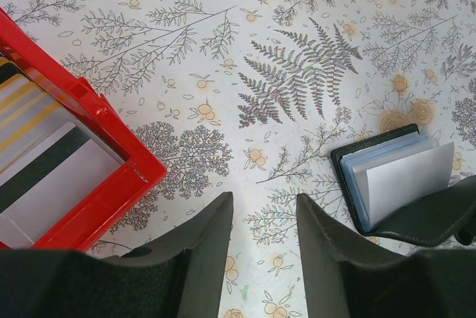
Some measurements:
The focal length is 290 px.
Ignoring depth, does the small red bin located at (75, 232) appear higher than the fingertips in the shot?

No.

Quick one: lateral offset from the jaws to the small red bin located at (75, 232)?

Roughly 0.119 m left for the small red bin located at (75, 232).

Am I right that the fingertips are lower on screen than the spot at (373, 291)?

No.

